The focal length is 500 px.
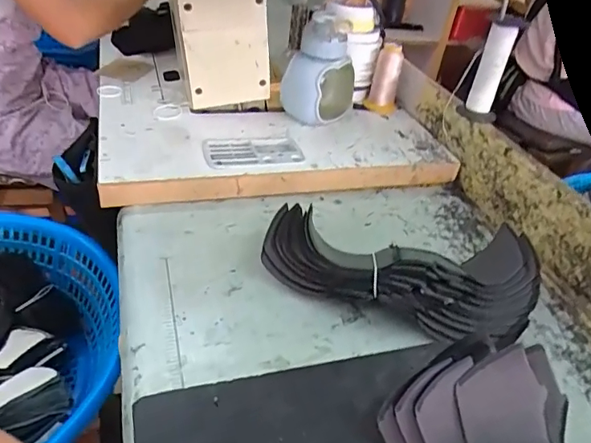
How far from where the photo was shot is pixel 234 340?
0.505 m

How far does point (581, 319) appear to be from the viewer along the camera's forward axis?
604 mm

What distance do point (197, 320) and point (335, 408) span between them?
6.99 inches

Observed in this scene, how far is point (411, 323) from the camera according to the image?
1.747 feet

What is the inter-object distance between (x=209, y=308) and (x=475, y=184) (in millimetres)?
489

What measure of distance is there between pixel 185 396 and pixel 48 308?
46.7 cm

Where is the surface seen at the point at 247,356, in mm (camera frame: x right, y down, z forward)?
(-47, 133, 488)

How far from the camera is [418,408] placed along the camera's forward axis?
1.276 ft

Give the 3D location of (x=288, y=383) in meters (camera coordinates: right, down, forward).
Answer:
(-0.006, 0.142, 0.435)

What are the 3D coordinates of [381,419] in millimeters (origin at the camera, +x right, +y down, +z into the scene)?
(68, 157, 395)

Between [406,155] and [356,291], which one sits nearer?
[356,291]

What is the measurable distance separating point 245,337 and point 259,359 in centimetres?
3.3

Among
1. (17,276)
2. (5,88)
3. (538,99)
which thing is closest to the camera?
(17,276)

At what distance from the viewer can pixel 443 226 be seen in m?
0.729

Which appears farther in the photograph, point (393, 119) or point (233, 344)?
point (393, 119)

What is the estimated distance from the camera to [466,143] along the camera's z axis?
796mm

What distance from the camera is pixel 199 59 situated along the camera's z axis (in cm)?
79.3

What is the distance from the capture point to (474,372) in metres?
0.396

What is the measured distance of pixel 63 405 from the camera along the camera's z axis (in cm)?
62.9

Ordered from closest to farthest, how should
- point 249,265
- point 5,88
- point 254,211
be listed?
point 249,265 → point 254,211 → point 5,88

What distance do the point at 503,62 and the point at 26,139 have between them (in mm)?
929

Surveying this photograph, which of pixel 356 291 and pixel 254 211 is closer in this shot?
pixel 356 291

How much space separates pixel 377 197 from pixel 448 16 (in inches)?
69.69
